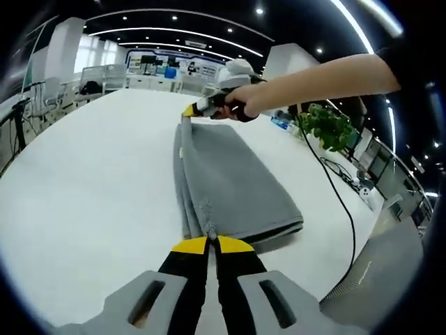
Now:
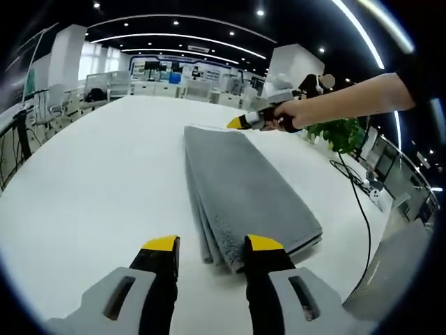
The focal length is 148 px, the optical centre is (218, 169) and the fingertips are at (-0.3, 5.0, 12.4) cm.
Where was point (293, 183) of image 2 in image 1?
[279, 175]
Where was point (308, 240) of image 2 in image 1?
[286, 224]
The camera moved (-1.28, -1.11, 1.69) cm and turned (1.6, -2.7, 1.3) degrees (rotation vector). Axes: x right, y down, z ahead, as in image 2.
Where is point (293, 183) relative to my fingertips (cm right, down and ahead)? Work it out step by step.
In image 1: (279, 175)
Lens distortion: small
With the camera's turn undone = (279, 175) rotated by (-1.6, 2.7, -1.3) degrees = (288, 178)
Parallax in x = 288 - 293 = -5 px, too small to triangulate
Depth: about 31.4 cm
Right of the camera: about 17.6 cm
Down from the camera: about 3.2 cm
Offset = (right, down, depth) - fingertips = (17.6, 3.2, 31.4) - (-0.3, 5.0, 12.4) = (17.9, -1.8, 19.0) cm
Between the fingers? no
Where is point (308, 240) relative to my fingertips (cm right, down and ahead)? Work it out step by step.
In image 1: (286, 224)
Lens distortion: too large to triangulate
Depth: about 14.1 cm
Right of the camera: about 11.0 cm
Down from the camera: about 8.6 cm
Offset = (right, down, depth) - fingertips = (11.0, 8.6, 14.1) - (-0.3, 5.0, 12.4) = (11.3, 3.6, 1.7) cm
Between the fingers? no
